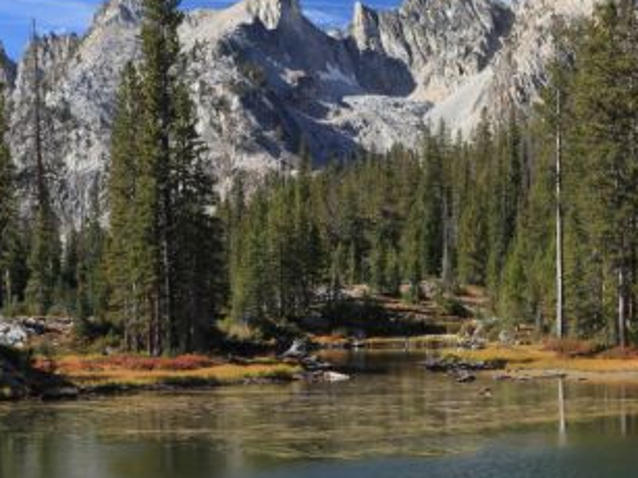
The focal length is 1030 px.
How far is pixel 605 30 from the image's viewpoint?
5829 cm

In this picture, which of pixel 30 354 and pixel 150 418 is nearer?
pixel 150 418

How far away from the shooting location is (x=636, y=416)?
33751 mm

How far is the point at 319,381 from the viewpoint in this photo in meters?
49.6

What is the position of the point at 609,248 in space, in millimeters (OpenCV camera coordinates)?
(15590, 516, 55690)

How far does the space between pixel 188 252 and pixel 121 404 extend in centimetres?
2063

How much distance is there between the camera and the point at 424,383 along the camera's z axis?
155 ft

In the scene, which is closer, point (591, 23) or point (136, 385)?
point (136, 385)

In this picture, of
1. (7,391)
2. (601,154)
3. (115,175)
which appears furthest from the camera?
(115,175)

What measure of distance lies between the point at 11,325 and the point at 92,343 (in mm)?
7404

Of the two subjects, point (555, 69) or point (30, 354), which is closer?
point (30, 354)

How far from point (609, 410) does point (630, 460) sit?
395 inches

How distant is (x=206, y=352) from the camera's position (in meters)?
60.3

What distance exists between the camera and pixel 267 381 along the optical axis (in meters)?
49.5

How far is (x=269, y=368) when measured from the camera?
169 ft

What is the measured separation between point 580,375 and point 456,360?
344 inches

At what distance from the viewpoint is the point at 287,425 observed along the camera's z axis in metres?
33.9

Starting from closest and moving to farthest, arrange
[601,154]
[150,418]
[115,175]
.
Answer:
[150,418] → [601,154] → [115,175]

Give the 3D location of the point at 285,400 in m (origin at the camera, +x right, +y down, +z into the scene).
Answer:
(-1.35, 6.52, 41.60)

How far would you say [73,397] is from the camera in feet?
142

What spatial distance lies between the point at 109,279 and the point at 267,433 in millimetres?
37294

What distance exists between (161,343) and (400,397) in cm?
2231

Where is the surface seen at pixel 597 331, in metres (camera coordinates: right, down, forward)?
(16.05, 5.35, 59.75)
